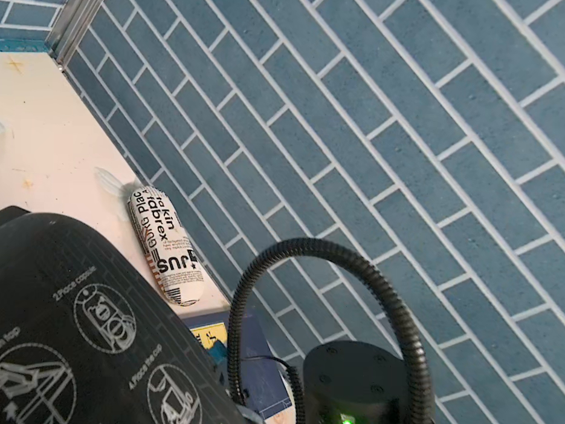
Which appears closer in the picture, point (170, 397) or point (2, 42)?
point (170, 397)

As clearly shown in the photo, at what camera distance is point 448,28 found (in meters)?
0.488

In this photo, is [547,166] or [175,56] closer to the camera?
[547,166]

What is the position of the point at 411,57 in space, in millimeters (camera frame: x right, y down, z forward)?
(128, -155, 501)

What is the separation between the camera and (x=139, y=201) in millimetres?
492

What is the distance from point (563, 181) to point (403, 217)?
0.465ft

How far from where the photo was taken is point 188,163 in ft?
1.972

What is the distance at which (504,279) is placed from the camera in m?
0.552

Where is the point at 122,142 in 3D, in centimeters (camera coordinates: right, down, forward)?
(-25.8, -10.5, 61.7)

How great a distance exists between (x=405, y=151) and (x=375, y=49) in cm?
11.3

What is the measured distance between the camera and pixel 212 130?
577mm

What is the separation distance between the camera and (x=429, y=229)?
55.3 centimetres

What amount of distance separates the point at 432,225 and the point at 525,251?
0.088m

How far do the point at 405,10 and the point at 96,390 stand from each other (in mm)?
492

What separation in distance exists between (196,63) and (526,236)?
42.4 cm

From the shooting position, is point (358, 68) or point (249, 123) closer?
point (358, 68)

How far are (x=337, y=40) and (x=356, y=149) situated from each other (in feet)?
0.399

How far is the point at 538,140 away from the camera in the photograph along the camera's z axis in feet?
1.651

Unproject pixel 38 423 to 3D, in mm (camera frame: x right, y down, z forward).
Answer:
(-54, 45, 79)

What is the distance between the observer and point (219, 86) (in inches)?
21.87

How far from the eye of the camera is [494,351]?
581 mm
